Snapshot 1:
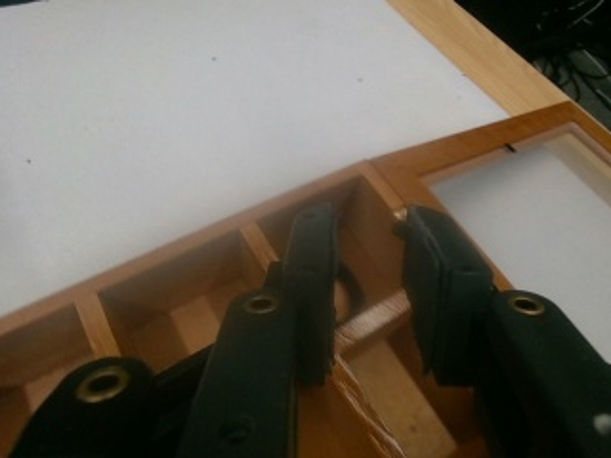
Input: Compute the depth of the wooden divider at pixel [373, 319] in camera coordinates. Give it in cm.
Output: 15.5cm
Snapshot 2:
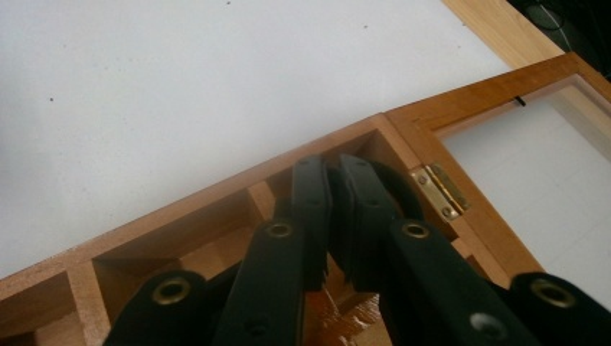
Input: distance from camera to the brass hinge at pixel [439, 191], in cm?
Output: 13.0cm
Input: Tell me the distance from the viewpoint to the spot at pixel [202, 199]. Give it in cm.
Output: 11.4cm
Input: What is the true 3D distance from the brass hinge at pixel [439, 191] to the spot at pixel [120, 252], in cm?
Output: 12.4cm
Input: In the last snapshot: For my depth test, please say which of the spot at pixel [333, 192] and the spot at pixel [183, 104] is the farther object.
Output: The spot at pixel [183, 104]
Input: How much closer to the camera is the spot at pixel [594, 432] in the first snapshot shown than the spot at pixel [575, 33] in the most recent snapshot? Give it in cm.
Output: 132.3cm
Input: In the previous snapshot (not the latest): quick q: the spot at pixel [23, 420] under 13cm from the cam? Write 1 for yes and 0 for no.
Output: 0
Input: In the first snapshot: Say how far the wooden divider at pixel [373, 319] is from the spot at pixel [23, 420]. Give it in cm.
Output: 14.4cm
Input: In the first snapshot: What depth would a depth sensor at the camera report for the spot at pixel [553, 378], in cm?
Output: 5.3cm
